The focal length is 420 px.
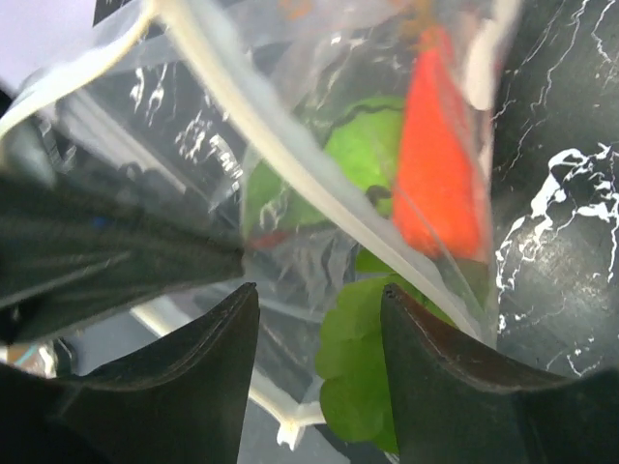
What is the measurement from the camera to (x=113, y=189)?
0.406ft

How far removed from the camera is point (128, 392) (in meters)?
0.051

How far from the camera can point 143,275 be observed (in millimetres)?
138

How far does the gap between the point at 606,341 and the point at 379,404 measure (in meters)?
0.224

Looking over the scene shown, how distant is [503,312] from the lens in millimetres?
313

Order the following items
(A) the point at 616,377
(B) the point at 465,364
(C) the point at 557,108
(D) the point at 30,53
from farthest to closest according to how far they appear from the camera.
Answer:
(D) the point at 30,53, (C) the point at 557,108, (B) the point at 465,364, (A) the point at 616,377

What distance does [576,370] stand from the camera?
29.2 cm

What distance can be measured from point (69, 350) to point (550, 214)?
84.4 cm

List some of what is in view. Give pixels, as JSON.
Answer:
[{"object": "zipper", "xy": [300, 164]}, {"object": "green leafy food", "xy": [352, 378]}]

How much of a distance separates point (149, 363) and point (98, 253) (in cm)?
6.1

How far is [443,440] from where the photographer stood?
0.069m

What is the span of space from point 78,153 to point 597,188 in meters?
0.289

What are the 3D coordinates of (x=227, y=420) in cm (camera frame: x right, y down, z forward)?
(-1.9, 4.4, 9.8)

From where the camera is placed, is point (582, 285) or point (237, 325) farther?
point (582, 285)

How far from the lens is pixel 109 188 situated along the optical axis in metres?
0.123

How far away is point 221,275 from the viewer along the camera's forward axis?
145mm

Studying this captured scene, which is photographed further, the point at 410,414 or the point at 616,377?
the point at 410,414

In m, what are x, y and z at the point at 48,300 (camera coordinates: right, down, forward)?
(-0.087, 0.023, 0.141)
